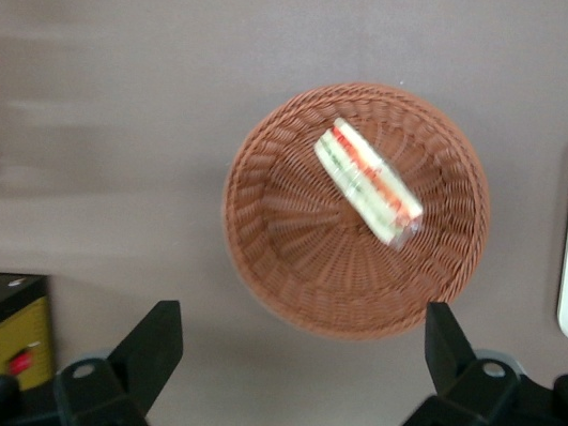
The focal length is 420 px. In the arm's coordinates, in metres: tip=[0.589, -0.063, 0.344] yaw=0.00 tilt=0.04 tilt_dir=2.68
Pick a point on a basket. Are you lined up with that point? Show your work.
Basket: at (305, 252)
Where the gripper would land: (334, 184)
Gap right in the image ≈ -0.039 m
Gap up in the image ≈ -0.092 m
Image right, in the arm's axes = (cos(yaw), sin(yaw)) = (cos(0.00), sin(0.00)) = (1.000, 0.000)
Image up, in the arm's axes = (-sin(yaw), cos(yaw)) = (0.000, 1.000)
Move = gap right · image right + gap up · image up = -0.039 · (1.000, 0.000) + (-0.092) · (0.000, 1.000) = (-0.039, -0.092) m
Target = tip + move = (0.589, -0.063) + (-0.039, -0.092) = (0.550, -0.155) m
Distance to move = √((-0.039)² + (-0.092)²) = 0.100 m
Lined up (within 0.02 m)? 0.100 ≥ 0.02, so no
